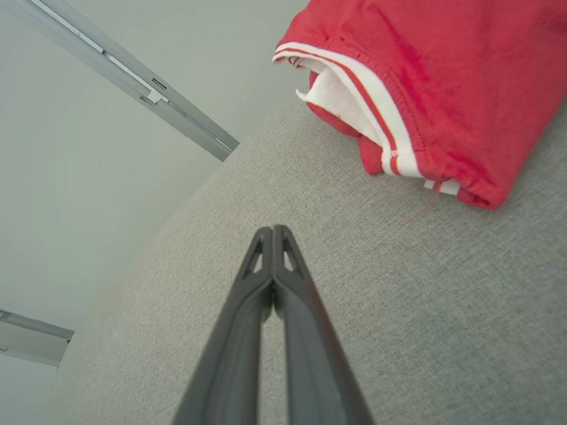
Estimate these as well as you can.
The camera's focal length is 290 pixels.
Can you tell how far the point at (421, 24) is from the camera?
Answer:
6.3 inches
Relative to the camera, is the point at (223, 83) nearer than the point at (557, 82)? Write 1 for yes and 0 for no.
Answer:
0
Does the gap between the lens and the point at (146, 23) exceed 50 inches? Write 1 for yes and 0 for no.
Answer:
0
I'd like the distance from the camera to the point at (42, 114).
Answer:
23.0 inches
